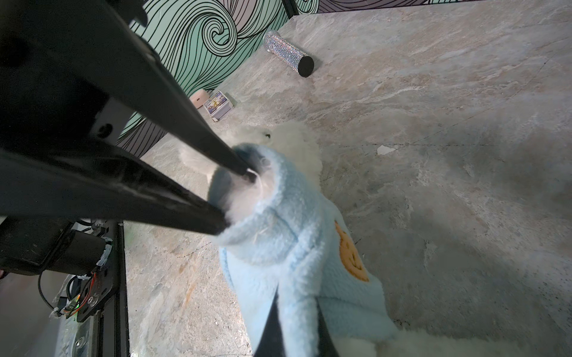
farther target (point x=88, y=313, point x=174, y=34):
point x=174, y=34
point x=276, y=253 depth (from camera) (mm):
75
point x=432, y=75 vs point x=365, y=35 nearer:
point x=432, y=75
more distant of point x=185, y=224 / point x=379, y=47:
point x=379, y=47
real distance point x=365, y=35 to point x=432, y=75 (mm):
195
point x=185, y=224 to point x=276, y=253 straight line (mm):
36
